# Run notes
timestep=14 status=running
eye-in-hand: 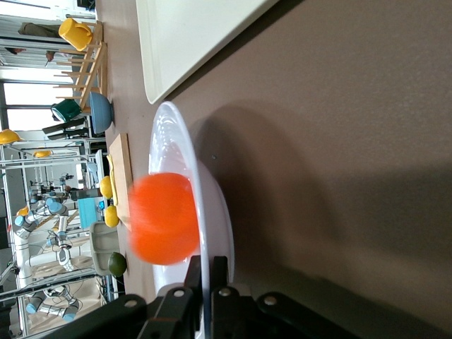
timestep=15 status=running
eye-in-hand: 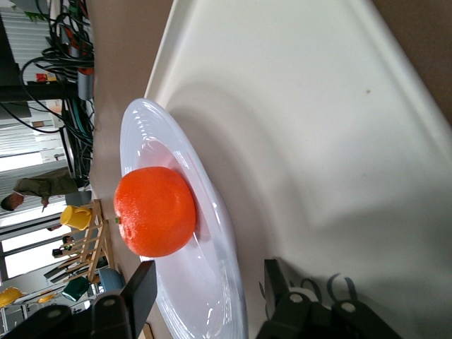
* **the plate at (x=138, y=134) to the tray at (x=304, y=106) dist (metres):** 0.153
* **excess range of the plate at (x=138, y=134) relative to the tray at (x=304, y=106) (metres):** 0.109
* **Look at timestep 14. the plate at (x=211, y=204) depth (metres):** 0.163
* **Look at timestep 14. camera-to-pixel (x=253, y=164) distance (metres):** 0.185
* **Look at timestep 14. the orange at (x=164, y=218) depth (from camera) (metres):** 0.192
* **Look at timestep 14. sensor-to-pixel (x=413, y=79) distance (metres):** 0.093
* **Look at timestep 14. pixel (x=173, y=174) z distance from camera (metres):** 0.213
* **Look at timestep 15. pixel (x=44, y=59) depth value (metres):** 0.539
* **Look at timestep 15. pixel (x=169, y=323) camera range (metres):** 0.276
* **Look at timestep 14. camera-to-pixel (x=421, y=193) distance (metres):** 0.094
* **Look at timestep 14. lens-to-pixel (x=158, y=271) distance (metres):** 0.298
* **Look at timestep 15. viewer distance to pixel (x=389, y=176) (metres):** 0.093
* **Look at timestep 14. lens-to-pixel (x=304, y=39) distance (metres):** 0.134
